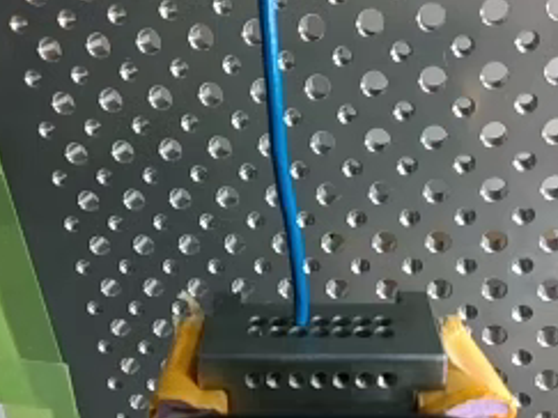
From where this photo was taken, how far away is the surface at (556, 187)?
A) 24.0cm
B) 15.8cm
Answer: A
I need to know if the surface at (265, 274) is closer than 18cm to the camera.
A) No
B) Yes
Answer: A
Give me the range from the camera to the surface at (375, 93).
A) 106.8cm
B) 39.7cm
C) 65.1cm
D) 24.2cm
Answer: D
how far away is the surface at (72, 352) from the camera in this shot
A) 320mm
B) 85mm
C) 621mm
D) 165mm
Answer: A
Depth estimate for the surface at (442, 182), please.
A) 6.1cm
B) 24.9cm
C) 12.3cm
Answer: B
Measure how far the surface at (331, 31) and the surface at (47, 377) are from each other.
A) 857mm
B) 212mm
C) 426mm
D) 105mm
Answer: B
